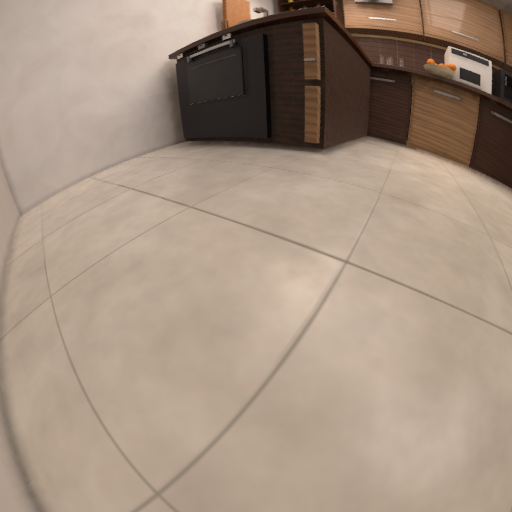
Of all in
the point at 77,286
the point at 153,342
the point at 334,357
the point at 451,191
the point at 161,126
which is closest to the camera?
the point at 334,357

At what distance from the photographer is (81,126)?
106.3 cm

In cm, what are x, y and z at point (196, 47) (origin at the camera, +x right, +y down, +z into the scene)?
(-46.1, -161.5, 110.3)

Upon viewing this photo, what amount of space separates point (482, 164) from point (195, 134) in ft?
9.695

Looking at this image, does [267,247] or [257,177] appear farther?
[257,177]

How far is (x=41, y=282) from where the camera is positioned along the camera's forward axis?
36.6cm

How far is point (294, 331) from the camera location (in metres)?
0.279

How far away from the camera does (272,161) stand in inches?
38.44

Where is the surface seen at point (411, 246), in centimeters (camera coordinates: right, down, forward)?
(35.5, -2.2, 41.3)

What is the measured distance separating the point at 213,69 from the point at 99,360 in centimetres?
171.3

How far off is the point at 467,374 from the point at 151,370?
443 millimetres

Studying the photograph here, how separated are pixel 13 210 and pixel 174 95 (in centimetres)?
166.3

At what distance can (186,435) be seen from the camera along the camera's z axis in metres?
0.172

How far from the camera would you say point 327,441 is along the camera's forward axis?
0.162 meters

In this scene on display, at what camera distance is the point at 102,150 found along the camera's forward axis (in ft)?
4.257

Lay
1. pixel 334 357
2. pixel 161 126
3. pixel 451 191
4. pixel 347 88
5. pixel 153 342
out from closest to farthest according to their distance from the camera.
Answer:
1. pixel 334 357
2. pixel 153 342
3. pixel 451 191
4. pixel 347 88
5. pixel 161 126

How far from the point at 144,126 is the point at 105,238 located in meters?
1.569

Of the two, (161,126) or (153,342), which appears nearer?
(153,342)

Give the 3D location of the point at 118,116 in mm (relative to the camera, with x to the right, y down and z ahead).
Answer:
(-1111, -1127, 1270)

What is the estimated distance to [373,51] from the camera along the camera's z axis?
5.616ft

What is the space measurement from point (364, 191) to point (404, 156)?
1150mm

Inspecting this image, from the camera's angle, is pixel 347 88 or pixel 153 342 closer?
pixel 153 342

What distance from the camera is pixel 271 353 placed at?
256 mm
